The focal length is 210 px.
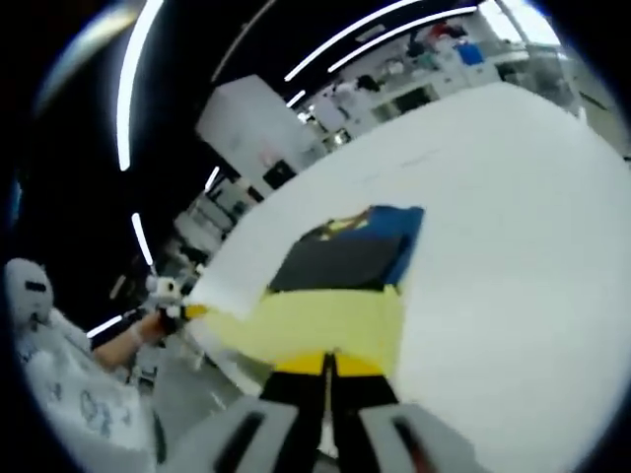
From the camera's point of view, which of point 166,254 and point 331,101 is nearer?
point 331,101

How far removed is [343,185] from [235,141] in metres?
2.946

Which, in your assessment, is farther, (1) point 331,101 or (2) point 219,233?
(2) point 219,233

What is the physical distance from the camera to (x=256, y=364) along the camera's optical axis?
1.104ft

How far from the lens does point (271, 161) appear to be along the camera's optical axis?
9.085 ft

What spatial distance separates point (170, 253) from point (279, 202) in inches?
220.42

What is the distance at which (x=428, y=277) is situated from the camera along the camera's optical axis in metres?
0.233

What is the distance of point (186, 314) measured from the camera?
1.193 ft

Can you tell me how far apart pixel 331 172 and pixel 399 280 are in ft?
2.320

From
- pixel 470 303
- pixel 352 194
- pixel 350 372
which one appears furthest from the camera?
pixel 352 194

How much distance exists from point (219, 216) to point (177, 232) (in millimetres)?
1426

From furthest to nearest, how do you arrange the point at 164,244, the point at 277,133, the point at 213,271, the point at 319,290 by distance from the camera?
the point at 164,244 > the point at 277,133 > the point at 213,271 > the point at 319,290

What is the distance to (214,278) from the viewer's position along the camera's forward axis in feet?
3.492

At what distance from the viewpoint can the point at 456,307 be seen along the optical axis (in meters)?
0.182

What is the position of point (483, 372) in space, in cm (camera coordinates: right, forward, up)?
(14.0, 12.0, -10.5)

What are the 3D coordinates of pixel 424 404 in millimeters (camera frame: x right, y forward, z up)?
(92, 138, -139)

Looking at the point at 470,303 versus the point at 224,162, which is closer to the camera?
the point at 470,303

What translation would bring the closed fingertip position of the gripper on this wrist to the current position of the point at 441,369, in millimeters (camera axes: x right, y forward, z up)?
(99, 25, -54)

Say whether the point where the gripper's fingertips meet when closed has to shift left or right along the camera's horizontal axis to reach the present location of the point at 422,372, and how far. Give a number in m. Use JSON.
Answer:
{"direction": "right", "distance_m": 0.084}

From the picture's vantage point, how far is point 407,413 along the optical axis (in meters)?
0.054

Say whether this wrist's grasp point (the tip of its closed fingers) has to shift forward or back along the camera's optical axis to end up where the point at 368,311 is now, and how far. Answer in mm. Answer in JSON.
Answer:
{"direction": "forward", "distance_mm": 129}

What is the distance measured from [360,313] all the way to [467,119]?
61.9 centimetres

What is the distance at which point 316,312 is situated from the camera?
30.9 centimetres

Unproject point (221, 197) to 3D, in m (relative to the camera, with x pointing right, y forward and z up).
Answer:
(-3.089, 5.439, 1.699)

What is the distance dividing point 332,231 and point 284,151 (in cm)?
272.2

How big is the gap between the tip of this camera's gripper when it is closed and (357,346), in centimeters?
11.1

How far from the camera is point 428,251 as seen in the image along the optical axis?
0.845ft
